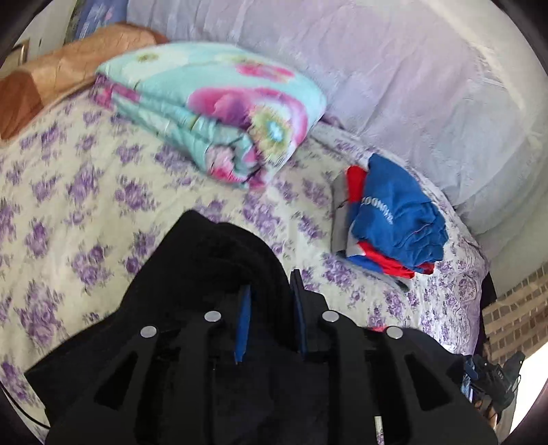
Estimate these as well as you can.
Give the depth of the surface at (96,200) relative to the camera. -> 0.183 m
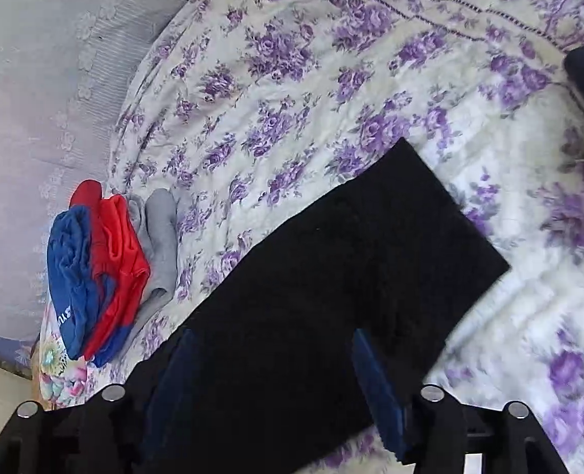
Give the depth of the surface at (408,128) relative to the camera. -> 0.182 m
